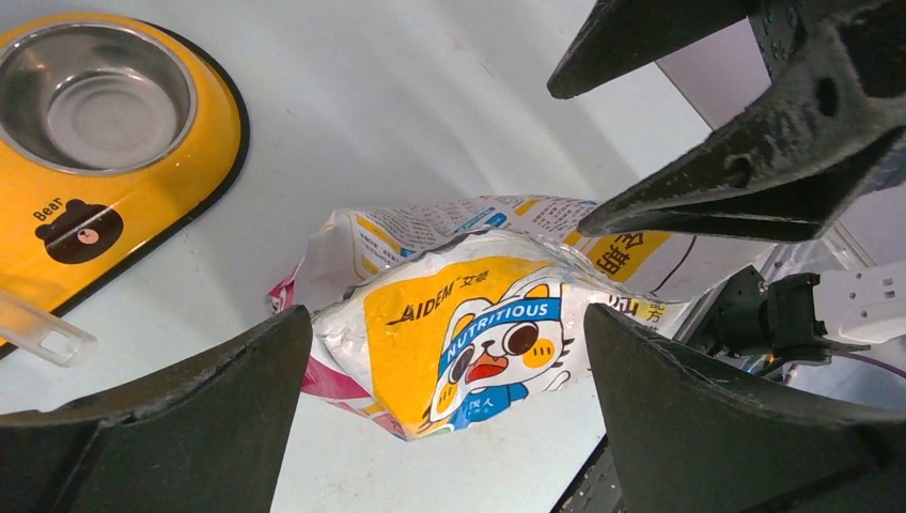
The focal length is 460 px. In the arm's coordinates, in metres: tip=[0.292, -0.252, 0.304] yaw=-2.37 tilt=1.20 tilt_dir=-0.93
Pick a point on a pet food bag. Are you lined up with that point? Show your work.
Pet food bag: pixel (448, 289)
Where the gripper would land if lowered straight down: (404, 337)
Gap right in the image: about 0.019 m
Gap up in the image: about 0.022 m
Image right, in the arm's axes = (cos(yaw), sin(yaw)) = (cos(-2.37), sin(-2.37)) = (-0.717, -0.697)
Image up, in the arm's axes = (-sin(yaw), cos(yaw)) = (0.697, -0.717)
Move = gap right * image right + gap up * image up = 0.019 * (-0.717, -0.697) + 0.022 * (0.697, -0.717) = (0.002, -0.029) m
Goal = tip + move = (0.292, -0.252) + (0.002, -0.029) = (0.294, -0.281) m
Distance to move = sqrt(0.002^2 + (-0.029)^2) = 0.029 m
Lined up (within 0.02 m)? 0.029 >= 0.02, so no
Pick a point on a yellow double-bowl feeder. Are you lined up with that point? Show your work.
Yellow double-bowl feeder: pixel (124, 118)
Where the gripper would land if lowered straight down: (404, 337)
Gap right in the image: about -0.214 m
Gap up in the image: about 0.211 m
Image right, in the arm's axes = (cos(yaw), sin(yaw)) = (cos(-2.37), sin(-2.37)) = (-0.717, -0.697)
Image up, in the arm's axes = (-sin(yaw), cos(yaw)) = (0.697, -0.717)
Move = gap right * image right + gap up * image up = -0.214 * (-0.717, -0.697) + 0.211 * (0.697, -0.717) = (0.301, -0.002) m
Goal = tip + move = (0.292, -0.252) + (0.301, -0.002) = (0.593, -0.254) m
Distance to move = sqrt(0.301^2 + (-0.002)^2) = 0.301 m
Lined up (within 0.02 m)? 0.301 >= 0.02, so no
